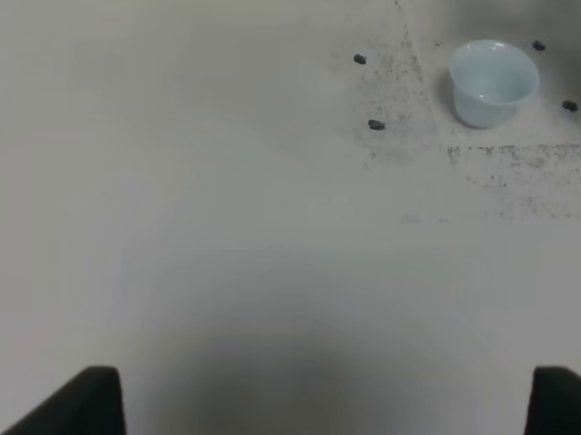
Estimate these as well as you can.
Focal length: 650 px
* **camera proximity pixel (x=266, y=67) vs pixel (x=421, y=239):** pixel (x=421, y=239)
* **pixel (x=471, y=3) camera depth:** 51.9 cm
* **pixel (x=450, y=215) depth (from camera):** 40.3 cm
* **less depth (pixel (x=123, y=68) vs pixel (x=29, y=248)):** pixel (x=29, y=248)
